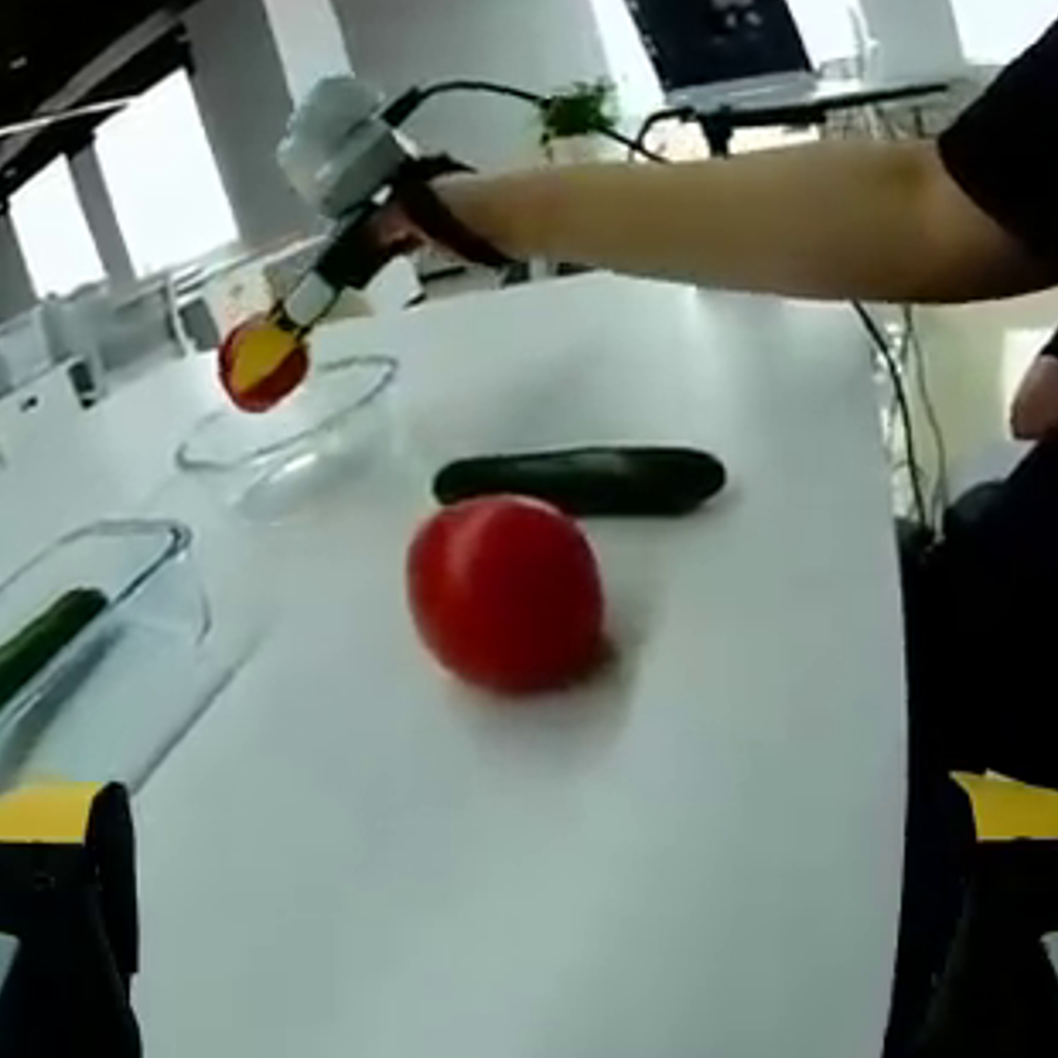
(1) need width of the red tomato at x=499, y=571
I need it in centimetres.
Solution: about 6.8cm
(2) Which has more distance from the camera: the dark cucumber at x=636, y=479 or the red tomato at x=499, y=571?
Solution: the dark cucumber
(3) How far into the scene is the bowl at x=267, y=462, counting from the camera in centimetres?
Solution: about 40.9cm
